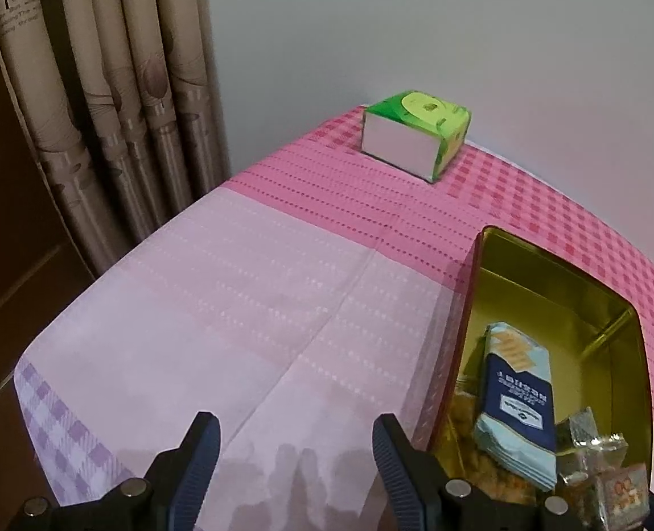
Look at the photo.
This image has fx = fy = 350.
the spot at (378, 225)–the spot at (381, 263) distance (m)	0.048
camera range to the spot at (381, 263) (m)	0.284
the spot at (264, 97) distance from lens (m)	0.654
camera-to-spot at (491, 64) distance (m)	0.391
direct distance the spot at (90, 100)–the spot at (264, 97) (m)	0.340
